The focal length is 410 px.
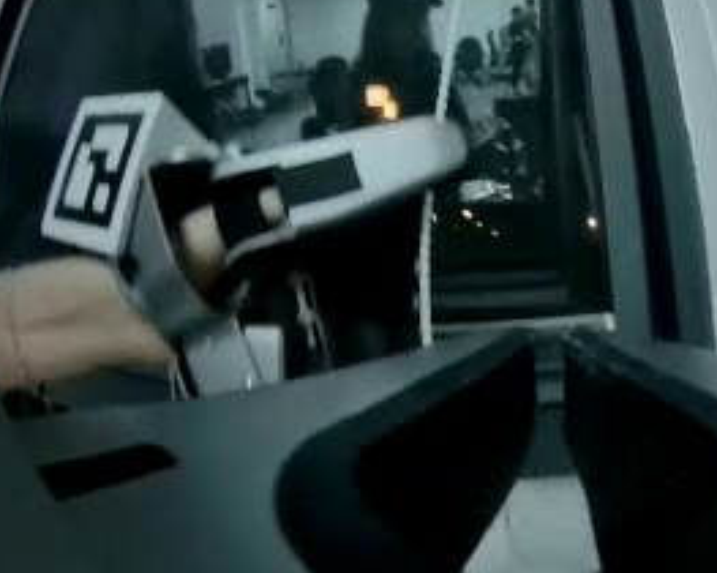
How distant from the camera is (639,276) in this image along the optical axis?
0.901 feet

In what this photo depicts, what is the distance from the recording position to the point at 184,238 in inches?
6.64

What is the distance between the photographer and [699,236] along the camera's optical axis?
231 millimetres

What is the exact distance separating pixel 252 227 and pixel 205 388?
0.217 ft

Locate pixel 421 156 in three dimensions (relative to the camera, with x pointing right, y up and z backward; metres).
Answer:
(0.022, 0.048, -0.151)

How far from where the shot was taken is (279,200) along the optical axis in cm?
16.0

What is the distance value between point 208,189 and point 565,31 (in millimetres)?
333

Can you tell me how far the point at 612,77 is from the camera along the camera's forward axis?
26.4 centimetres

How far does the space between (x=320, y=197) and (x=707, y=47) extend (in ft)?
0.865

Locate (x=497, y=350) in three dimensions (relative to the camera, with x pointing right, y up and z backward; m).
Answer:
(0.032, -0.016, -0.099)

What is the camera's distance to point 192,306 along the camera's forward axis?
0.543 feet

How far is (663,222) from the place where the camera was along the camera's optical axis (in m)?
0.245

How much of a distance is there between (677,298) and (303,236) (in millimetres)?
257

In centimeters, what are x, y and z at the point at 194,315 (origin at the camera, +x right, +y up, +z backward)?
(-6.1, -1.2, -16.8)

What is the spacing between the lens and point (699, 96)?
0.651 feet

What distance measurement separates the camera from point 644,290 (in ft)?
0.899

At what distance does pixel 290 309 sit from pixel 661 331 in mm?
262
